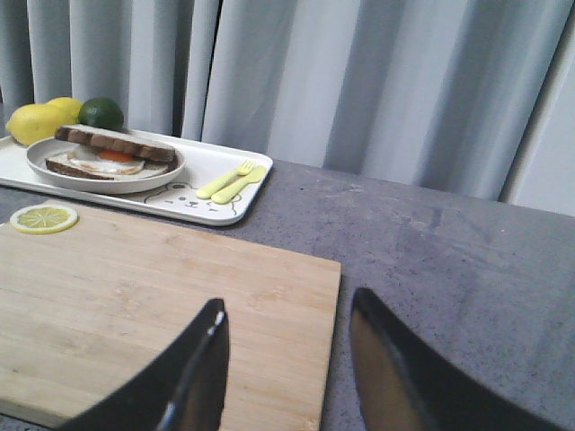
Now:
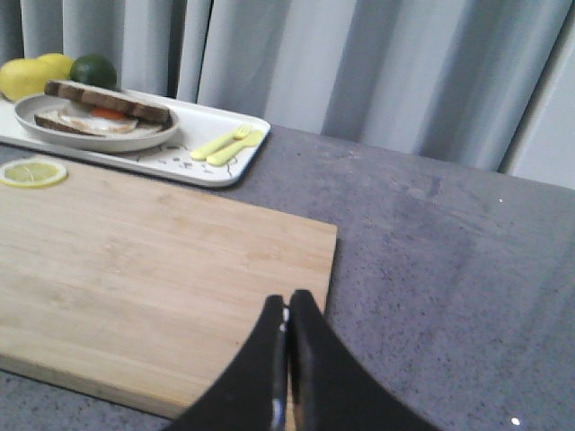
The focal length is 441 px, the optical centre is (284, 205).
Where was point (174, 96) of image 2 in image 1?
[179, 135]
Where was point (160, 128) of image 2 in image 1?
[166, 168]
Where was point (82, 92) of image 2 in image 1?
[90, 135]
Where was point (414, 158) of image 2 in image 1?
[415, 189]
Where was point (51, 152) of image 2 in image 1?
[62, 195]
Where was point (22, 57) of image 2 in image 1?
[33, 100]
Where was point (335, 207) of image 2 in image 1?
[339, 242]
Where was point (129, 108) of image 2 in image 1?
[136, 149]
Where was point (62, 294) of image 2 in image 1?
[75, 341]
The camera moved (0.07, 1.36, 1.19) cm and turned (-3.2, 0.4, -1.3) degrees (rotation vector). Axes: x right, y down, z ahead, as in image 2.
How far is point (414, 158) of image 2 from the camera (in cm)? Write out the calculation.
Same point in image 1: (415, 189)
Lens distortion: small
Without the rotation = (415, 189) rotated by (3.2, -0.4, 1.3) degrees = (413, 167)
Shift in y = 167 - 158 = 9 px, too small to triangulate
Estimated depth: about 72.3 cm
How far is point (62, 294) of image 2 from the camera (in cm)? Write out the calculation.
Same point in image 1: (75, 341)
Lens distortion: small
Without the rotation = (75, 341) rotated by (3.2, -0.4, 1.3) degrees = (72, 310)
Shift in y = 310 - 294 = 16 px
Pixels from centre = 310 - 205 = 105 px
Depth = (focal length * move down - pixels from centre * move ahead) / shift = (441 * 1.36 - 105 * 1.19) / 16 = (599.76 - 124.95) / 16 = 474.81 / 16 = 29.7 cm
